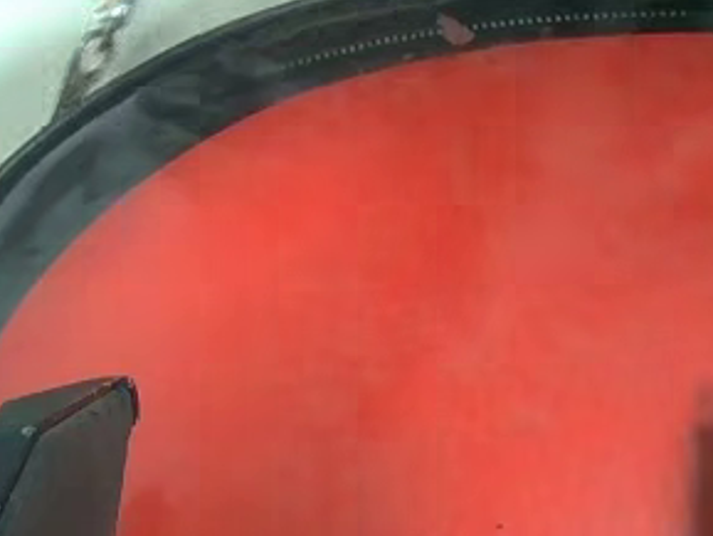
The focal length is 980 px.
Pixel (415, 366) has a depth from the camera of 12.1 cm.
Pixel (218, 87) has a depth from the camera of 16.8 cm.
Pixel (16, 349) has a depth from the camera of 13.6 cm.
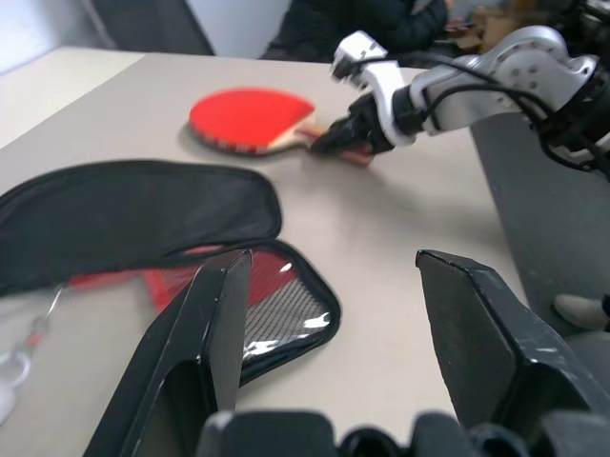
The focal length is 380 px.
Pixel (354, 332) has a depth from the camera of 28.2 cm.
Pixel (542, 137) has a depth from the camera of 32.6 cm.
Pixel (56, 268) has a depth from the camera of 31.3 cm.
